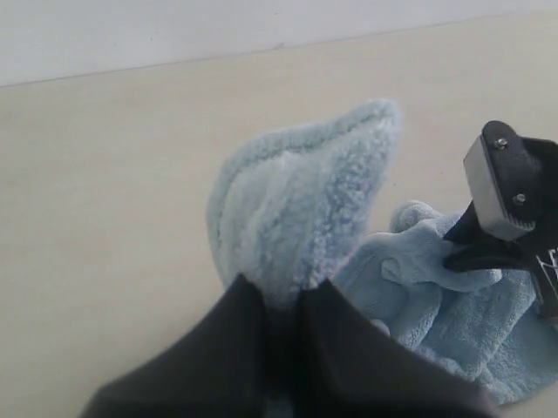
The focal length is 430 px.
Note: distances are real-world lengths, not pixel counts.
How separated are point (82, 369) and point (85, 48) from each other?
45.6 centimetres

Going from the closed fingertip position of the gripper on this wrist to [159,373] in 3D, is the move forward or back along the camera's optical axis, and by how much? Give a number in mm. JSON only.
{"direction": "back", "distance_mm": 59}

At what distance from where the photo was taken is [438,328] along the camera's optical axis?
395mm

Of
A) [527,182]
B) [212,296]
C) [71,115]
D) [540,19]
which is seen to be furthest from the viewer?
[540,19]

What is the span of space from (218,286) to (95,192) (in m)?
0.197

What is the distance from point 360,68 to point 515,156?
482 millimetres

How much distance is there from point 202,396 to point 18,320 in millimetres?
439

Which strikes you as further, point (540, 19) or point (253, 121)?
point (540, 19)

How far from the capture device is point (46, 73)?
2.104 feet

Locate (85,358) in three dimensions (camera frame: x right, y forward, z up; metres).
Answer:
(-0.174, 0.393, -0.153)

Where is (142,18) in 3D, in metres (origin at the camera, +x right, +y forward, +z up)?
(-0.197, 0.632, 0.250)

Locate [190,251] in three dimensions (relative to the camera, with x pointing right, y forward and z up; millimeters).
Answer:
(-96, 472, -68)

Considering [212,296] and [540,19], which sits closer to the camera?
[212,296]

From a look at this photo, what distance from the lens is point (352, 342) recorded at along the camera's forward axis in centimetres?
7.1

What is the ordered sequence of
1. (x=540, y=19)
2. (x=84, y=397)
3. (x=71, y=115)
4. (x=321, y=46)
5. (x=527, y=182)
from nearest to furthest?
(x=527, y=182) → (x=84, y=397) → (x=71, y=115) → (x=321, y=46) → (x=540, y=19)

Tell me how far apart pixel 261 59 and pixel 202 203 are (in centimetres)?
32.9

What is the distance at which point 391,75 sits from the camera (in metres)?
0.735

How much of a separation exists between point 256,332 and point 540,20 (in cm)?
108.6

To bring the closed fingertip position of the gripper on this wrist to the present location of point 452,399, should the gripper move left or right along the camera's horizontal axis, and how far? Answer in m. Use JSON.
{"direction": "right", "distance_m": 0.019}

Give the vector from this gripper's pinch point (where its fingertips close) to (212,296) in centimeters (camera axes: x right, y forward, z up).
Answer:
(-6.9, 32.2, -7.8)

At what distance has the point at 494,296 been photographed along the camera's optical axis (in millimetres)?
403

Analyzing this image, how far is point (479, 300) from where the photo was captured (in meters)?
0.402

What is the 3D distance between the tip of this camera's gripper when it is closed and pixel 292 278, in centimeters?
2.4

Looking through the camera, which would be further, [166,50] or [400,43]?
[400,43]

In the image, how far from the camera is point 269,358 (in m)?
0.104

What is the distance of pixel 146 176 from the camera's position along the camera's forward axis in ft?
1.773

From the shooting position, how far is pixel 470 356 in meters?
0.380
